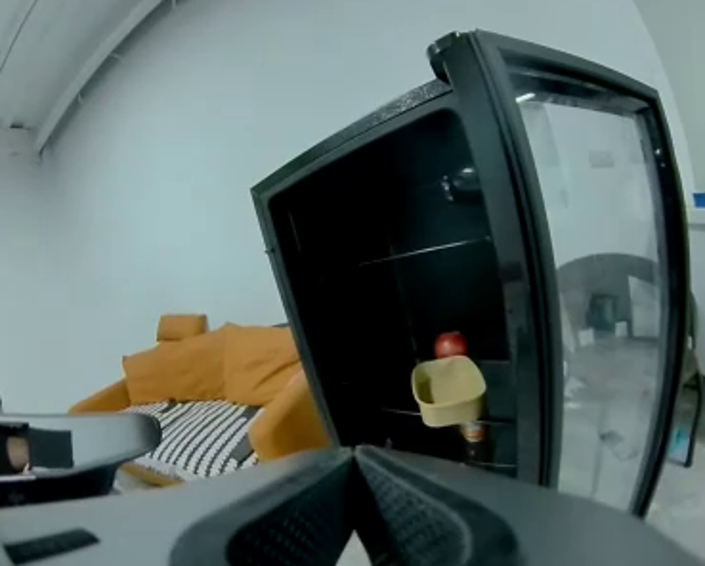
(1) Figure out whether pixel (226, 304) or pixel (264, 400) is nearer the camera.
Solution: Pixel (264, 400)
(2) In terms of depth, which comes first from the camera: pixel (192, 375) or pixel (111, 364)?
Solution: Pixel (192, 375)
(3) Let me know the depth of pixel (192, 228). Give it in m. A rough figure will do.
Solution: 1.4m
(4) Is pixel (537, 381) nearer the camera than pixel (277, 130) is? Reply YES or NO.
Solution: YES
